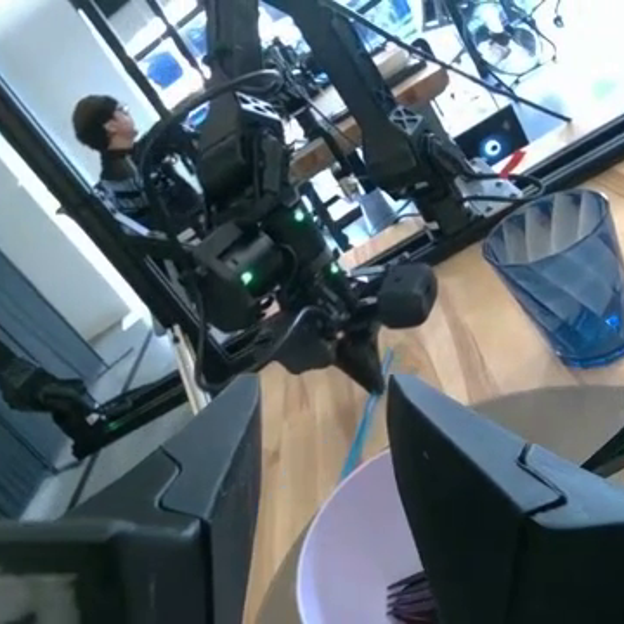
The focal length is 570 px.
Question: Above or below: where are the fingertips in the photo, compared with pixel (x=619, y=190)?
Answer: below

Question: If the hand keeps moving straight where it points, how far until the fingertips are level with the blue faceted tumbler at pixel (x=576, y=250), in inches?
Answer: 10.3

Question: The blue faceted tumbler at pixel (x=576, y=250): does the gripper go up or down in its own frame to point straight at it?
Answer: down

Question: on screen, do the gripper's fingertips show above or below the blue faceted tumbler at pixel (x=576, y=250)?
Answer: below

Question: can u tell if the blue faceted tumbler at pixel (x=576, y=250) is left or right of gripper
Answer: right

